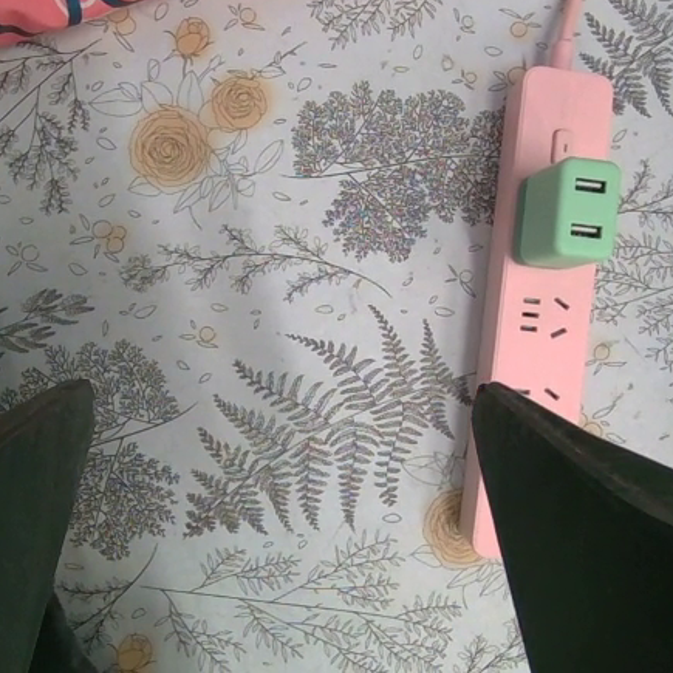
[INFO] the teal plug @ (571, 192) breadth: 3.9 centimetres
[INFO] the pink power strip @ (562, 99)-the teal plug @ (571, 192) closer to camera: The teal plug
